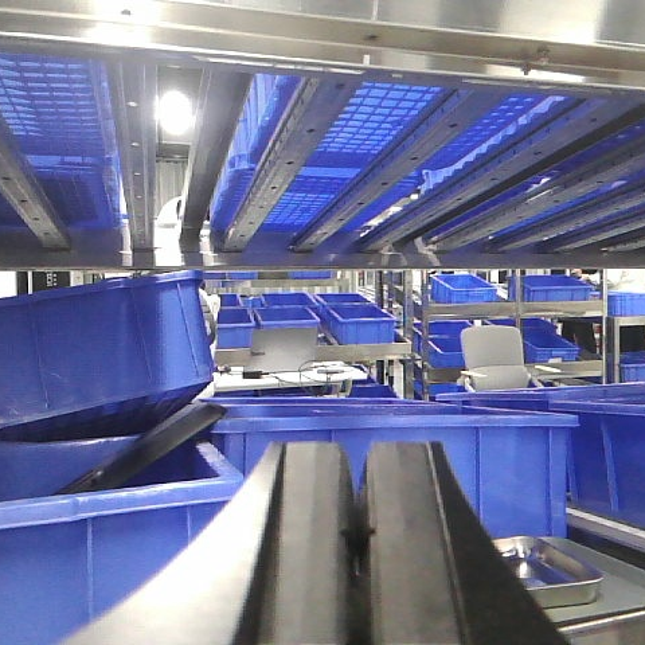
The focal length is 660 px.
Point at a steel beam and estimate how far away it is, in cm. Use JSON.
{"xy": [320, 100], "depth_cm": 62.2}
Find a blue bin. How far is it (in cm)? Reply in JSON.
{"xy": [98, 359], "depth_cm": 94.2}
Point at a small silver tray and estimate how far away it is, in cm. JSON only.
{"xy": [550, 571], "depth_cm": 74.5}
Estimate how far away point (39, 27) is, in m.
0.466
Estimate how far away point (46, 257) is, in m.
1.222
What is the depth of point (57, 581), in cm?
45.0
